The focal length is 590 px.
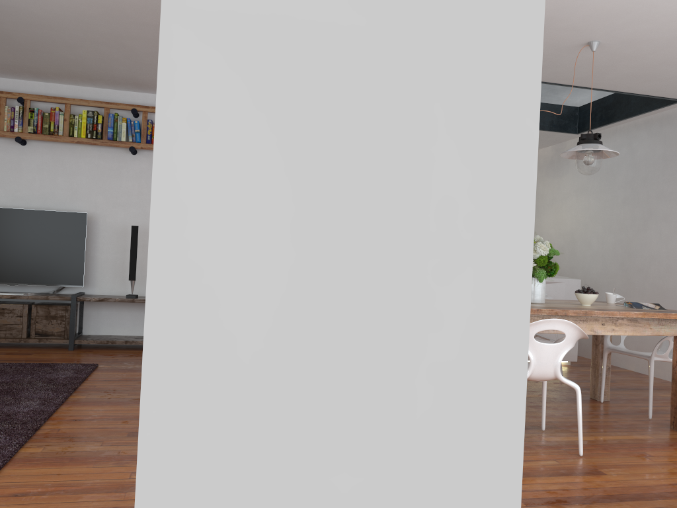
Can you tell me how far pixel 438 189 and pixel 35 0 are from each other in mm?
3623

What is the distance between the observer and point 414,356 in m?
1.20

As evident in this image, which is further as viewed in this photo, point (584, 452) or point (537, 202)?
point (537, 202)

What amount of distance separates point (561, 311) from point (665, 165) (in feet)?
9.90

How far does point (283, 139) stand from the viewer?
1142 mm

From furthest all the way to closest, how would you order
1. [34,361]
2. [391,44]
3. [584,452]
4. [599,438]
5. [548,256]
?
[34,361] > [548,256] > [599,438] > [584,452] > [391,44]

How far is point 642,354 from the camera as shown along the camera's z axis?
157 inches

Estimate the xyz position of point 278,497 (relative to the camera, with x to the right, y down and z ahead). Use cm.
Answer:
(-12, 47, 114)

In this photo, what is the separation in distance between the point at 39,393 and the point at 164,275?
3121mm

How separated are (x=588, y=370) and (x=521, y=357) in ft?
16.3

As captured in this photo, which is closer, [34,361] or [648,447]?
[648,447]

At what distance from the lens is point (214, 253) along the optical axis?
111 cm

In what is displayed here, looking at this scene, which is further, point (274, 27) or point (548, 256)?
point (548, 256)

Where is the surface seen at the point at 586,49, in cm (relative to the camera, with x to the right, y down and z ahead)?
(173, -143, 409)

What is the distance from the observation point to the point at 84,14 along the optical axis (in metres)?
3.93

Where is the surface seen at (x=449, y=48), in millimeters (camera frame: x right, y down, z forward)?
(230, -427, 1218)

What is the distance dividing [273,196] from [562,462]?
2476 mm

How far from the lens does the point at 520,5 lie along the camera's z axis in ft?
4.11

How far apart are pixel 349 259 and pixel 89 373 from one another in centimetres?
379

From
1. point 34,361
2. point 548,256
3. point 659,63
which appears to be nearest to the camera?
point 548,256

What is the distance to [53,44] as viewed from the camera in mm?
4548

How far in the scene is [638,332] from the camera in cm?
353

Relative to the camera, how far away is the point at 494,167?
124 cm
